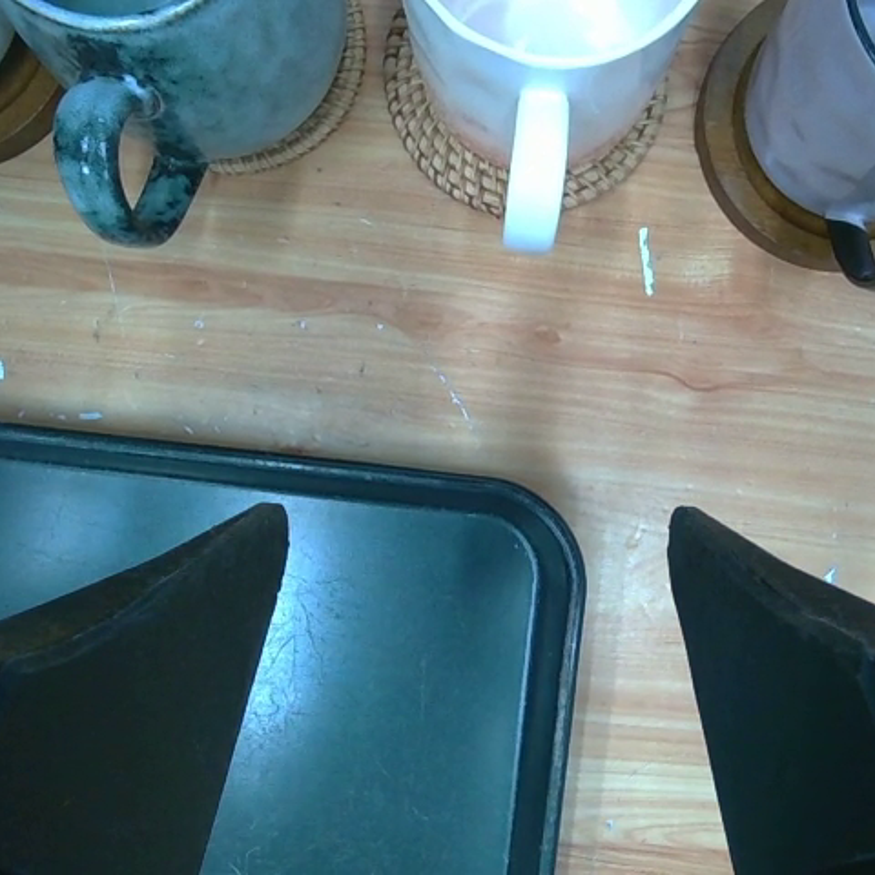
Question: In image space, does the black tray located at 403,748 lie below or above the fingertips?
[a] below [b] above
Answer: a

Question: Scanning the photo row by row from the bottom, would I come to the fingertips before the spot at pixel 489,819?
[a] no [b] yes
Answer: a

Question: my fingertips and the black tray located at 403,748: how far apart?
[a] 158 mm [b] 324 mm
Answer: a

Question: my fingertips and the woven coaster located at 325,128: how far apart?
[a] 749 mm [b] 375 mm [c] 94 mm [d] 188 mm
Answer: d

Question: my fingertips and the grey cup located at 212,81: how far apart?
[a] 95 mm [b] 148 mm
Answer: b

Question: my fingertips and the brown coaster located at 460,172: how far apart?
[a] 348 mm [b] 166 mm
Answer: b

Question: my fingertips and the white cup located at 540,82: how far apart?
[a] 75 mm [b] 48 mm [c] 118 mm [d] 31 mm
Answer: c

